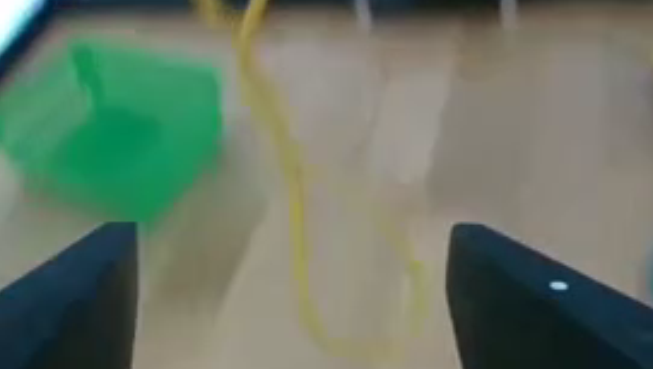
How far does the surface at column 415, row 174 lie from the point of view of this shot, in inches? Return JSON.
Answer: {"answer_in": 19.0}
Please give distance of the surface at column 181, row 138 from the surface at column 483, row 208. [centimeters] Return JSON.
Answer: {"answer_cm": 18.4}
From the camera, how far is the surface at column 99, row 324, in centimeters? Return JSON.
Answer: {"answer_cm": 8.2}
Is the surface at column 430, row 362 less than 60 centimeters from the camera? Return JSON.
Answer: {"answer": true}
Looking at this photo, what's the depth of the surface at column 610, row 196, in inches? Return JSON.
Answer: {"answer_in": 17.4}
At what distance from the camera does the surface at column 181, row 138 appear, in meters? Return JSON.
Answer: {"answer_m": 0.484}
